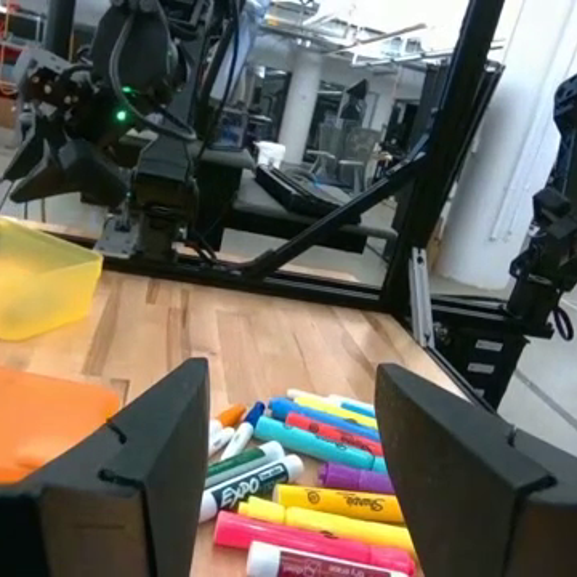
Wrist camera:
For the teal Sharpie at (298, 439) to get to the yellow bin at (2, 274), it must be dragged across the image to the left.
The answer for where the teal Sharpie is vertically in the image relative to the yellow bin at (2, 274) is down.
